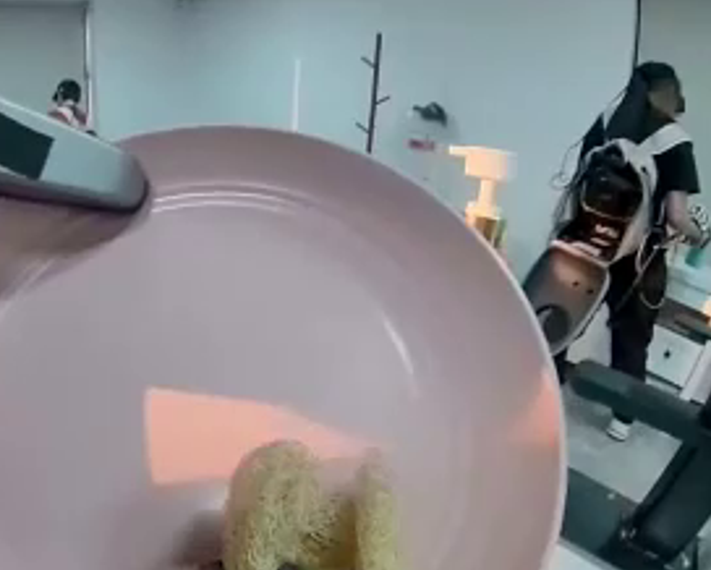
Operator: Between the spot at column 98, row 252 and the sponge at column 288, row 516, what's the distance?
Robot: 0.15 meters
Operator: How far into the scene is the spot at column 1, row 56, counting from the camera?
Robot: 2.55 meters
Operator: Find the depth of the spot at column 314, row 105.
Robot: 3.21 meters
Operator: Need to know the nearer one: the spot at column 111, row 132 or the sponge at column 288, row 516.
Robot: the sponge at column 288, row 516
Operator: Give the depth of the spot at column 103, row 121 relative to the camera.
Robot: 3.45 meters
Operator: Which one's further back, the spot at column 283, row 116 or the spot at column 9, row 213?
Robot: the spot at column 283, row 116
